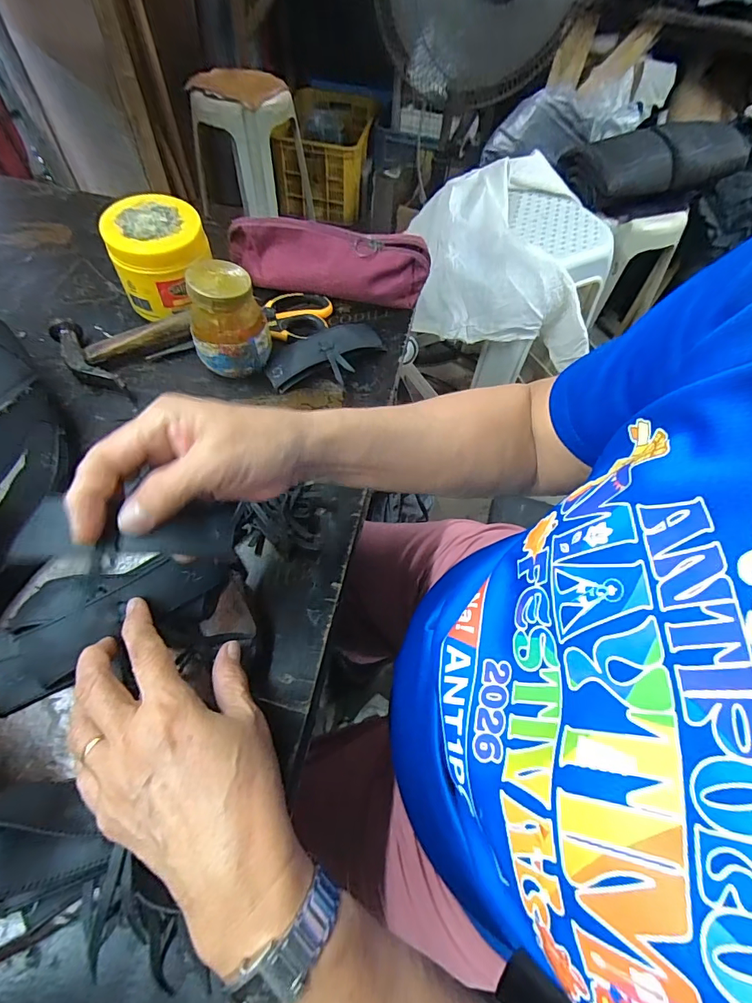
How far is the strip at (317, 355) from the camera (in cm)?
46.7
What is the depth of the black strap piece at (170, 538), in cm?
24.9
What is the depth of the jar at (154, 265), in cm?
46.5
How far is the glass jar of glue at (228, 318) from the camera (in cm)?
42.2
